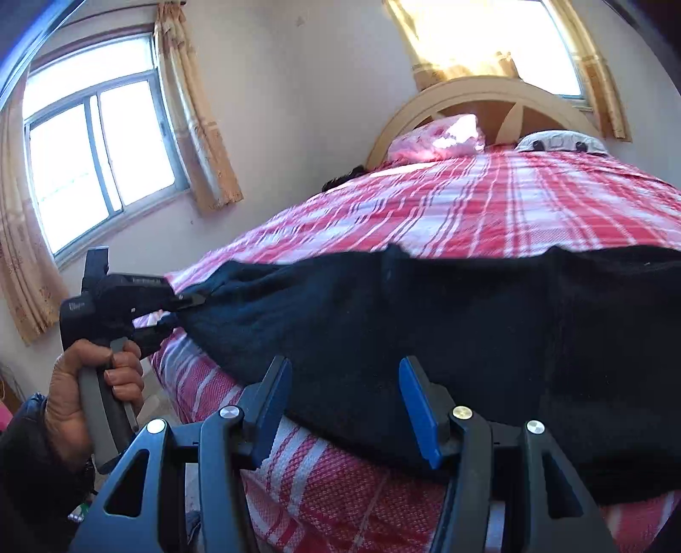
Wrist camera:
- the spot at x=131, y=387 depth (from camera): 6 inches
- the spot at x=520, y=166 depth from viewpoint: 26 inches
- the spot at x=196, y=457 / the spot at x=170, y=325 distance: 9 inches
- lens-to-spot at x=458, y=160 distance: 40 inches
